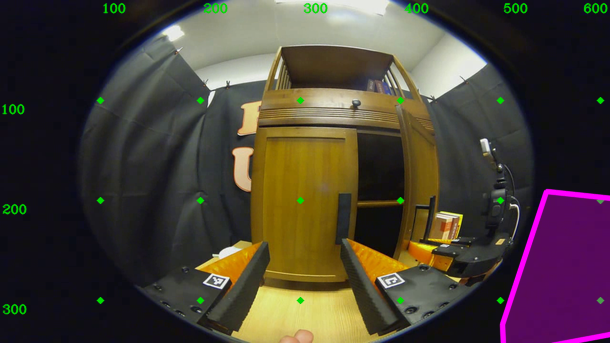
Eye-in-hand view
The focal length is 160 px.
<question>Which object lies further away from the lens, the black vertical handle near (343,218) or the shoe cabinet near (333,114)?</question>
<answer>The shoe cabinet</answer>
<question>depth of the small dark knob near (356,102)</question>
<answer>Roughly 36.0cm</answer>
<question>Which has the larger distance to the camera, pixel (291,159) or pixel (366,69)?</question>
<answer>Pixel (366,69)</answer>
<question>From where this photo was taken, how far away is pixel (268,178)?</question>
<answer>Roughly 37.9cm</answer>
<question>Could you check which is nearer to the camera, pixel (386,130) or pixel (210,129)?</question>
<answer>Pixel (386,130)</answer>
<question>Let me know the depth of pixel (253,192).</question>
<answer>Roughly 37.5cm</answer>
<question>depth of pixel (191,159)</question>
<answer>Roughly 76.7cm</answer>
